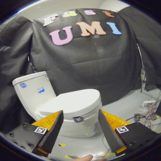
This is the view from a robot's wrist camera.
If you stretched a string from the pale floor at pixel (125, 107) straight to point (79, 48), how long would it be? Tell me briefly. 1009 mm or so.
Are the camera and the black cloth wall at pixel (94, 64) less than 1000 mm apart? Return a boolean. True
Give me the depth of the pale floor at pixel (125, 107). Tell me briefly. About 741 mm.
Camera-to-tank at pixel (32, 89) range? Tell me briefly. Somewhere near 494 mm.
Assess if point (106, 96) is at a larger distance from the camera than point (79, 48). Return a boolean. True
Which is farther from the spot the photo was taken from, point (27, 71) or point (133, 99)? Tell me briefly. Point (133, 99), it's more distant.
